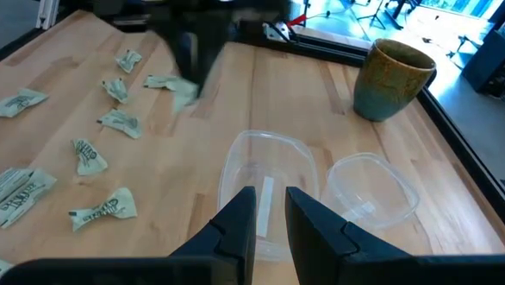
- gap fingertips the pale green packet at (9,107) (mm): 388
